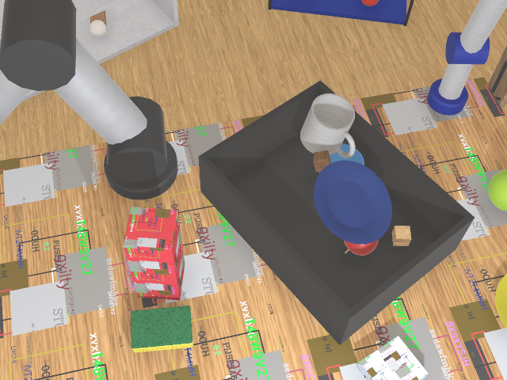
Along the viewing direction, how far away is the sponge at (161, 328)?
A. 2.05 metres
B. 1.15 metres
B
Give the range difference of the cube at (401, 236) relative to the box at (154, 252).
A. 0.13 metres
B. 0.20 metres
B
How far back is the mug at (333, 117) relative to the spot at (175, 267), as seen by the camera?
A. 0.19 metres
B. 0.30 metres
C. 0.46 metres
A
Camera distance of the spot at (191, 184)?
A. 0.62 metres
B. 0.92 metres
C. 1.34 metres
C
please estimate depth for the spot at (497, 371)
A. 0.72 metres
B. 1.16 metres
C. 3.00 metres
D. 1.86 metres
B
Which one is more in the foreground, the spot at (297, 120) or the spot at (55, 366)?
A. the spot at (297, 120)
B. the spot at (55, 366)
B
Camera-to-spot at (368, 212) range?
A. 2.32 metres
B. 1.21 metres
B
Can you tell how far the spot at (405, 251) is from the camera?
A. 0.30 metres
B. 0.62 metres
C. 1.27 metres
C
